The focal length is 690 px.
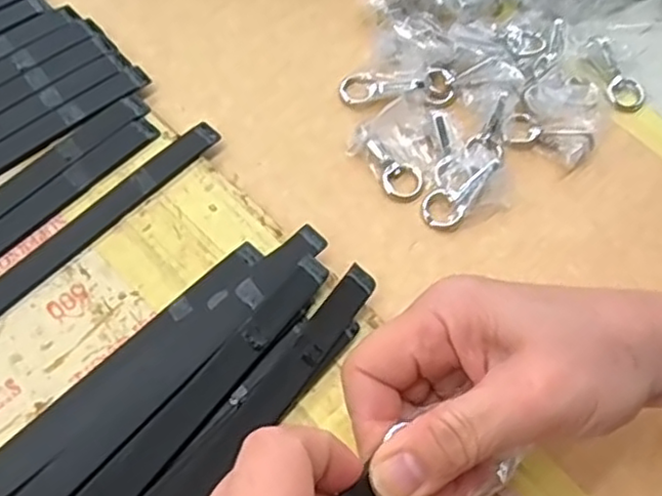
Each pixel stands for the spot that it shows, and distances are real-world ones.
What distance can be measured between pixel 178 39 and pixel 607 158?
257 mm

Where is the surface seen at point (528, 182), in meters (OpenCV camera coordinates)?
(0.107, -0.035, 0.377)

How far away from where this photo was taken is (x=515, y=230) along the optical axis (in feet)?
1.202

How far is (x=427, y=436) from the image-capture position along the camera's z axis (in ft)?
0.770

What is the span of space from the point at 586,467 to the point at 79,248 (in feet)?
0.849

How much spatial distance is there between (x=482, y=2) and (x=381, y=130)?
106mm

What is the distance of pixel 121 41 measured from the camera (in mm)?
405

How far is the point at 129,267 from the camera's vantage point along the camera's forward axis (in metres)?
0.337

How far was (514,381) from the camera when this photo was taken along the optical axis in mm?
232

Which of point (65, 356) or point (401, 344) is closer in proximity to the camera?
point (401, 344)

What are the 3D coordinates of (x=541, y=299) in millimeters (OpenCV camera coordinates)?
(76, 19, 250)

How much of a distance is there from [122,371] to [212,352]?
0.042 meters

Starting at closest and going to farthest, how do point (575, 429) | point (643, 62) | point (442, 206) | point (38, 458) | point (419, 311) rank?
1. point (575, 429)
2. point (419, 311)
3. point (38, 458)
4. point (442, 206)
5. point (643, 62)

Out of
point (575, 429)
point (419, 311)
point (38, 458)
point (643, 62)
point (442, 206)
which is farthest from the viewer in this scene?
point (643, 62)

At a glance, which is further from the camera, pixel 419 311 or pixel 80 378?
pixel 80 378

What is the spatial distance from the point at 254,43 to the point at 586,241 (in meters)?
0.223

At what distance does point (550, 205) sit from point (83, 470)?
10.36 inches

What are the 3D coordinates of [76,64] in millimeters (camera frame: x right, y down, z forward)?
(-143, -103, 388)

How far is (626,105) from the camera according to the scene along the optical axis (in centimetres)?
41.0

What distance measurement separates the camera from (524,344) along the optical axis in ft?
0.782

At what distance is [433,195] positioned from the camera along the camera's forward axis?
370 millimetres

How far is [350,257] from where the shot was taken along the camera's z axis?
355 mm

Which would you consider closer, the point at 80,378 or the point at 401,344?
the point at 401,344
